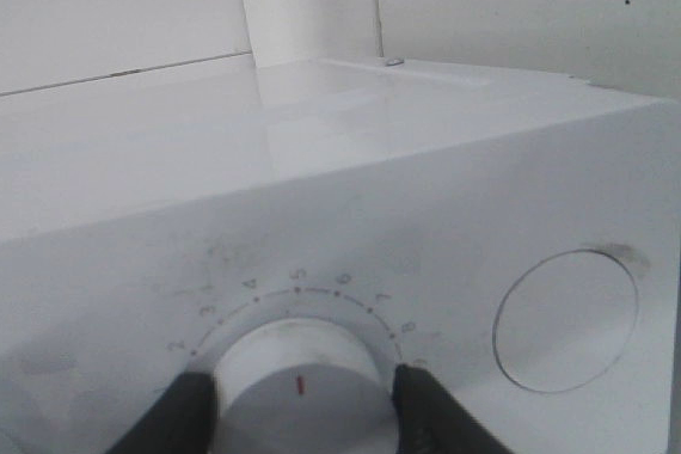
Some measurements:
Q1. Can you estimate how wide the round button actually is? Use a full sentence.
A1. For the round button, the width is 3.6 centimetres.

